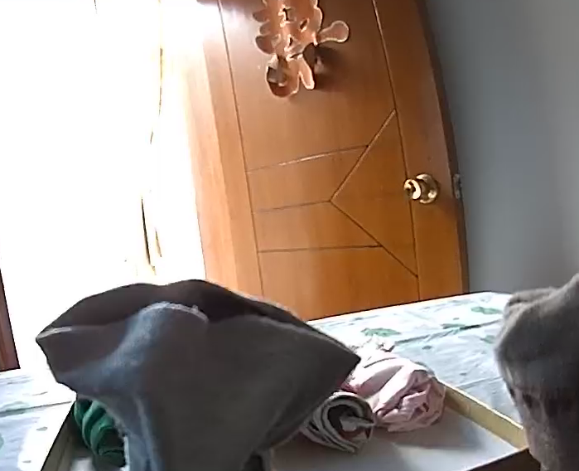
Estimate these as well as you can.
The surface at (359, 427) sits 31.9 centimeters from the camera.
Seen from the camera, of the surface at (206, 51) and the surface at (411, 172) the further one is the surface at (206, 51).
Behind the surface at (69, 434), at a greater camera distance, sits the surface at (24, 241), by 211.2 centimeters.
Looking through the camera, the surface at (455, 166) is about 107.1 centimeters away.
